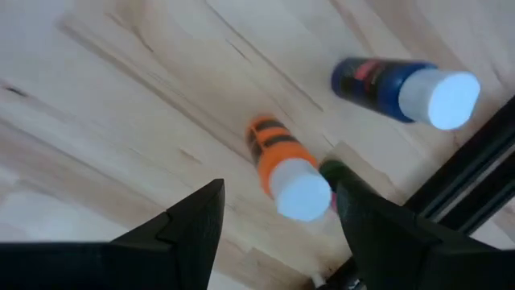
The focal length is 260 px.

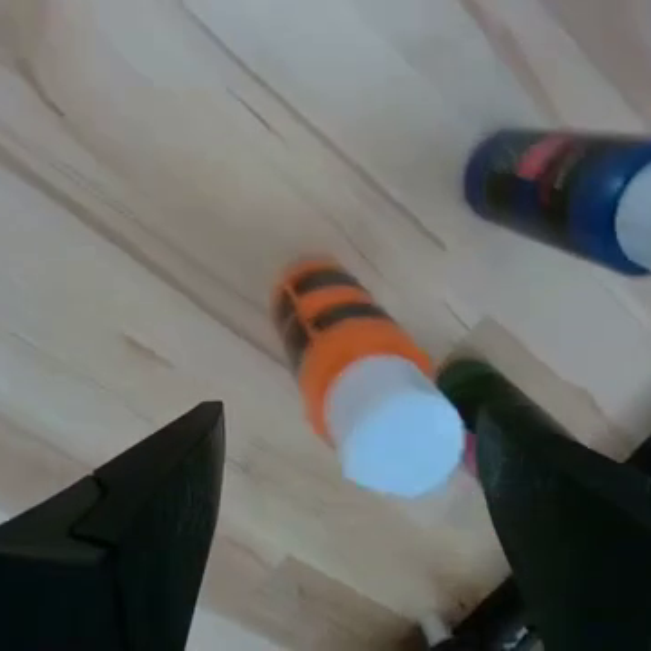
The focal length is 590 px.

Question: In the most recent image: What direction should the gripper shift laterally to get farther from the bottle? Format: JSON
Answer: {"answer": "left"}

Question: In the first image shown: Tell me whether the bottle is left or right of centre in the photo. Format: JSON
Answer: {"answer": "right"}

